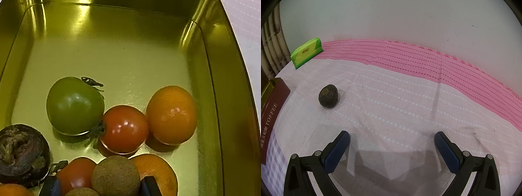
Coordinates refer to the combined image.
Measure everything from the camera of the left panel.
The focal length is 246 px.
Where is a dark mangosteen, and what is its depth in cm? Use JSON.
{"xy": [18, 154], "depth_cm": 13.6}
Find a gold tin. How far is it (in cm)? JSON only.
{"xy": [242, 104], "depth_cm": 14.3}
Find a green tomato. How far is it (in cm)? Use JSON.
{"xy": [74, 105], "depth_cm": 14.5}
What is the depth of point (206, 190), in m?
0.157
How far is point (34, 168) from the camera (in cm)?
13.7
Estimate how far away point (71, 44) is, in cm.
20.0
